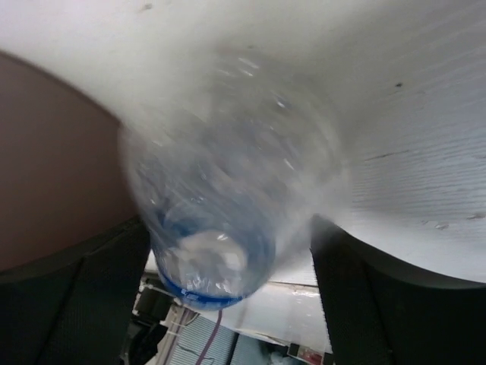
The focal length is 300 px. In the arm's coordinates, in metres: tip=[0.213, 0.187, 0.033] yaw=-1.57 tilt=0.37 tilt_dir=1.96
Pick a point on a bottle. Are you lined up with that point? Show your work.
Bottle: at (230, 179)
Going straight down, the gripper lands at: (230, 220)
Gap right in the image ≈ -0.002 m
Gap up in the image ≈ 0.025 m
Image right, in the arm's axes = (cos(yaw), sin(yaw)) = (cos(-1.57), sin(-1.57)) = (0.001, -1.000)
Image up, in the arm's axes = (-sin(yaw), cos(yaw)) = (1.000, 0.001)
Move = gap right * image right + gap up * image up = -0.002 * (0.001, -1.000) + 0.025 * (1.000, 0.001) = (0.025, 0.002) m
New position = tip + move = (0.213, 0.187) + (0.025, 0.002) = (0.238, 0.189) m
Distance to move = sqrt(0.025^2 + 0.002^2) = 0.025 m
Lined up (within 0.02 m)? 0.025 >= 0.02, so no
